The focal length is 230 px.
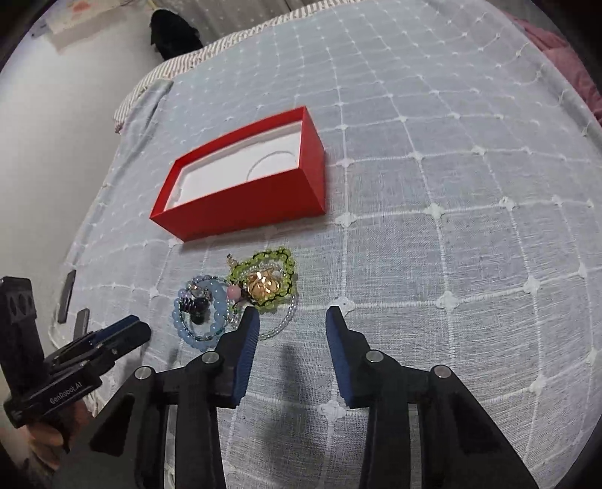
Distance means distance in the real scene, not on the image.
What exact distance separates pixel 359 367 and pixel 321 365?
71 mm

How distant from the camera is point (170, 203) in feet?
0.78

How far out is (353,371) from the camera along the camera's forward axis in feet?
0.23

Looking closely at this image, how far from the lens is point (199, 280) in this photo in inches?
8.59

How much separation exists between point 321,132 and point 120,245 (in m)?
0.40

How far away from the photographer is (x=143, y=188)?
0.43 m

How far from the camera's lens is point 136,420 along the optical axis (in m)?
0.04

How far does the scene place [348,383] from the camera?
68 mm

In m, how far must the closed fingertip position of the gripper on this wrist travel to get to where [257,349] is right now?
0.05

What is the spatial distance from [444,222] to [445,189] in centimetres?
3.5

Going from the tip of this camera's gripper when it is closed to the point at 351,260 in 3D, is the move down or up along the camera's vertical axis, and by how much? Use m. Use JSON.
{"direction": "up", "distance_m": 0.033}

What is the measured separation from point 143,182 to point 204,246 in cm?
36.9

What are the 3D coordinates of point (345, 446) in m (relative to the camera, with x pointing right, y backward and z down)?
(0.031, -0.103, 0.118)

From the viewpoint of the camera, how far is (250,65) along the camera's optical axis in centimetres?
55.0

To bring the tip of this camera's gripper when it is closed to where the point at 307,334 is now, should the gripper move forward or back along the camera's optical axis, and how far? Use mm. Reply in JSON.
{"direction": "forward", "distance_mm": 22}

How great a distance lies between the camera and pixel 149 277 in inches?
10.12

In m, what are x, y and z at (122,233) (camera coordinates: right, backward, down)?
(-0.346, -0.368, -0.043)

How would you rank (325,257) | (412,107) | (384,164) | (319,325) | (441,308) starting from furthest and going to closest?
(412,107) > (384,164) > (325,257) > (319,325) > (441,308)

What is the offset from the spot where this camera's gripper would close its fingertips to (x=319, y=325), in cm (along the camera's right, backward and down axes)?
(1.5, -2.2, 1.2)

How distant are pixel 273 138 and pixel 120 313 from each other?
0.31 metres

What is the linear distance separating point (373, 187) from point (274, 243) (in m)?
0.10

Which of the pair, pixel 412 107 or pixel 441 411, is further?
pixel 412 107

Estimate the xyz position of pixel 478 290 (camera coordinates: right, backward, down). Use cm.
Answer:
(11.9, -11.4, 2.3)

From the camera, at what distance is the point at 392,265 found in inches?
5.85

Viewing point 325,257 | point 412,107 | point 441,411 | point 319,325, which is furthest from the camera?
point 412,107

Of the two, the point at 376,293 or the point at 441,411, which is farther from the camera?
the point at 376,293

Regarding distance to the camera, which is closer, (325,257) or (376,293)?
(376,293)
